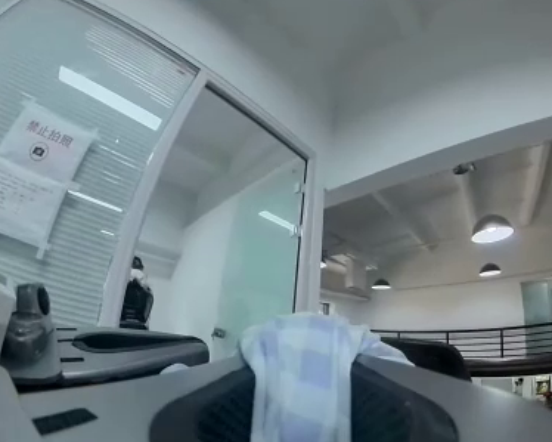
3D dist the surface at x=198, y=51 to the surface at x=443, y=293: 6.21 m
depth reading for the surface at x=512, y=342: 2.76 m
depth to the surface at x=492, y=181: 2.78 m
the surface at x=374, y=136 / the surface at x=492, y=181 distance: 3.29 m
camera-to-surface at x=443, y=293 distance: 4.36 m
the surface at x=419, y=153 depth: 1.12 m
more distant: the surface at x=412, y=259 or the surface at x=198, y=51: The surface at x=412, y=259
